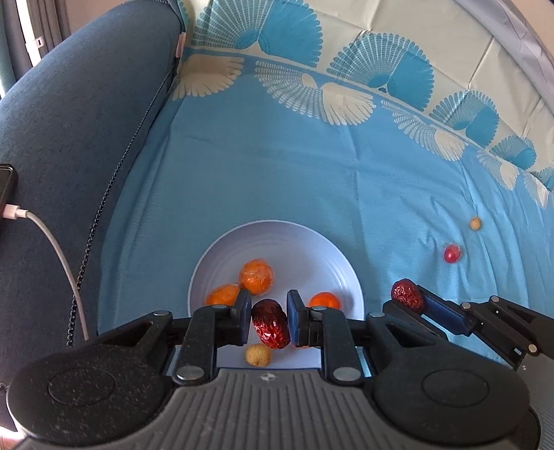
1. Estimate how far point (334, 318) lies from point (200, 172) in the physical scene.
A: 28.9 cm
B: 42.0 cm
A
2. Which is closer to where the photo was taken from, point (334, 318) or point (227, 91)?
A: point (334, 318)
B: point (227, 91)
A
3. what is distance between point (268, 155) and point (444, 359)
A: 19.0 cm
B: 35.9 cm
B
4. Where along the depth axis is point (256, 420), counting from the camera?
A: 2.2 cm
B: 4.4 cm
B
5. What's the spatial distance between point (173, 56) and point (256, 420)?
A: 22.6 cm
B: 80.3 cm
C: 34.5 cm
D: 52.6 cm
D
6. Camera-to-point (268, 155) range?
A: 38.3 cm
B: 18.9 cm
A
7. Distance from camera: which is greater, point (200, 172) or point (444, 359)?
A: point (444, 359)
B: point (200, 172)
B
